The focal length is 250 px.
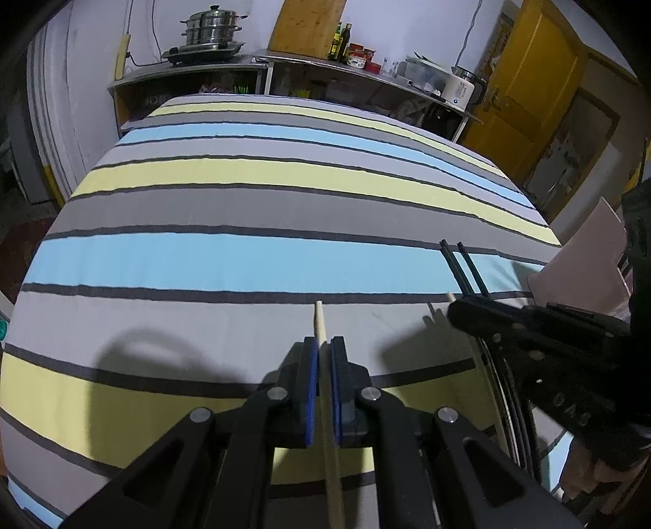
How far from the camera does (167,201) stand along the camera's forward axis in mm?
161

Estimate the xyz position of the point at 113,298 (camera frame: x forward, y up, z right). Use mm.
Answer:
(110, -12, -123)

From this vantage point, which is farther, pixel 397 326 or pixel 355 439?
pixel 397 326

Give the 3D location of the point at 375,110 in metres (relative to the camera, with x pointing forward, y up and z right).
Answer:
(1.190, 0.977, 0.316)

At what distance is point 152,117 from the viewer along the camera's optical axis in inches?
9.90

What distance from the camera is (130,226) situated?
140mm

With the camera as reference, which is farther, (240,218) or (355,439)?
(240,218)

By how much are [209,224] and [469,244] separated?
0.23 metres

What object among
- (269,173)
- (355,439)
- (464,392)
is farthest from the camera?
(269,173)

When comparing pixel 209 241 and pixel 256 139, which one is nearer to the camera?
pixel 209 241

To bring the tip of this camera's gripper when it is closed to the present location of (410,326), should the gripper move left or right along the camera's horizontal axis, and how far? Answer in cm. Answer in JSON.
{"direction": "right", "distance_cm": 5.6}

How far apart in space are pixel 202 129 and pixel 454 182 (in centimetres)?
33.7

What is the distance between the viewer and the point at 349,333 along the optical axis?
0.14 meters

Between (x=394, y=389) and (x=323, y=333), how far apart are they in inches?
1.96

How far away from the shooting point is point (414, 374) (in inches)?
5.09

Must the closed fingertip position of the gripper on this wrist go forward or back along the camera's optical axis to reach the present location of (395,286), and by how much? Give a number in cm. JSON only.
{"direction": "forward", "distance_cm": 3.1}

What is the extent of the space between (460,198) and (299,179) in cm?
20.4

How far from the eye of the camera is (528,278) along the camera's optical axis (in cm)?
21.5

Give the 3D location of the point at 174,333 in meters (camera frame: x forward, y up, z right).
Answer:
(0.112, -0.029, -0.076)

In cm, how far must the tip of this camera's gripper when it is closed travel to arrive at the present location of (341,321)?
1.8

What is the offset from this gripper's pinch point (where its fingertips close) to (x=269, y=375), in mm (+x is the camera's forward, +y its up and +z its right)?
(-17, -12, -25)

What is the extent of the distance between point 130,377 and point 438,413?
0.447ft

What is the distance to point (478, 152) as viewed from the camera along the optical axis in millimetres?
1198

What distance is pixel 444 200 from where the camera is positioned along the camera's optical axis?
25.2 centimetres

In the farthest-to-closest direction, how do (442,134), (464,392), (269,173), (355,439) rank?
(442,134) → (269,173) → (464,392) → (355,439)

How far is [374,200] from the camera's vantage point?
0.21m

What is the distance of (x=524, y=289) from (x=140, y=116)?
4.712 feet
